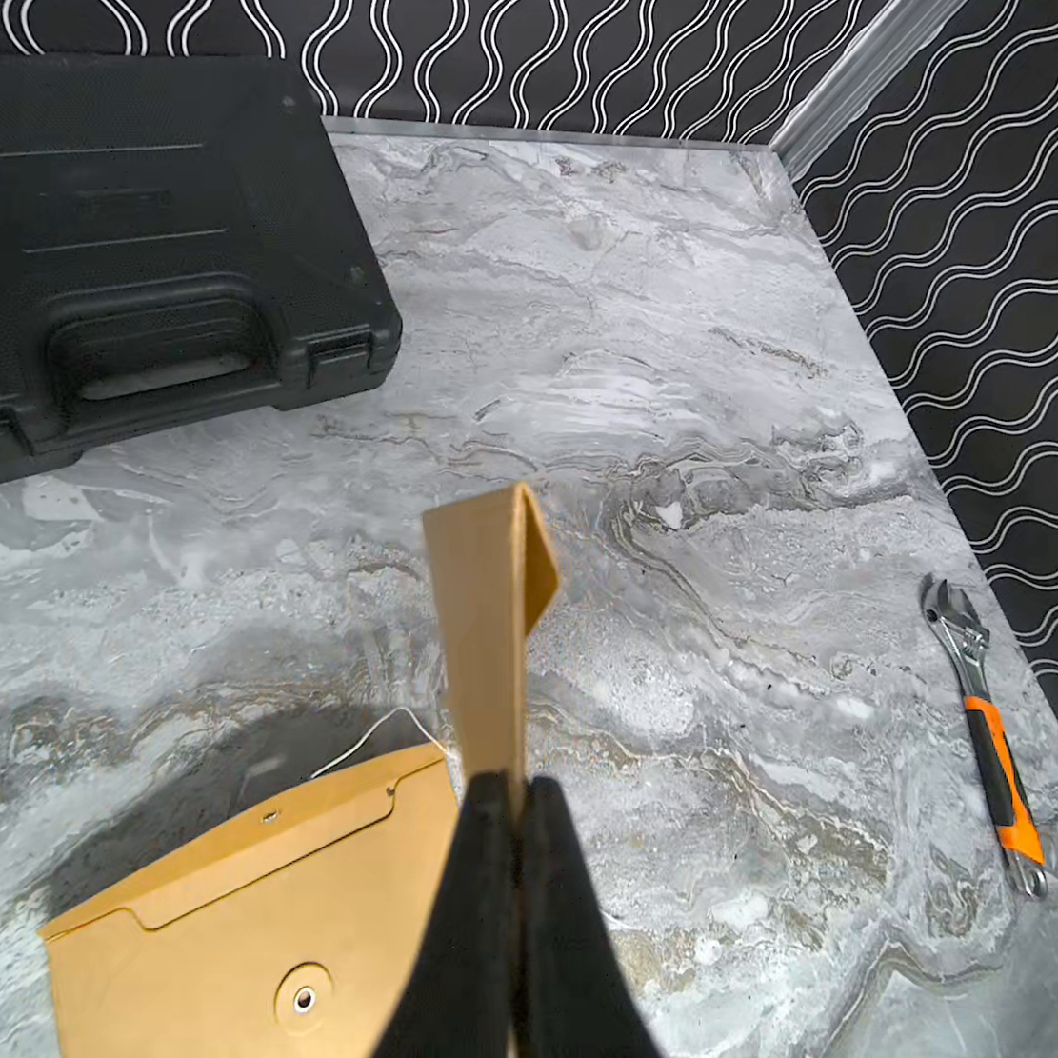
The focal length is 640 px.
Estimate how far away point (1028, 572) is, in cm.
55.5
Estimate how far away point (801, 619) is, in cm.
44.8
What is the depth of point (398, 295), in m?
0.415
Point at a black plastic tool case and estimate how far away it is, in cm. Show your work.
Location: (77, 231)
Opposite edges: (55, 56), (128, 437)
Span in the image = √((128 − 55)² + (437 − 56)²) = 388 px
Actual span ≈ 18.2 cm
Depth = focal length × actual span ÷ span in the image = 640 × 18.2 ÷ 388 = 30.0 cm
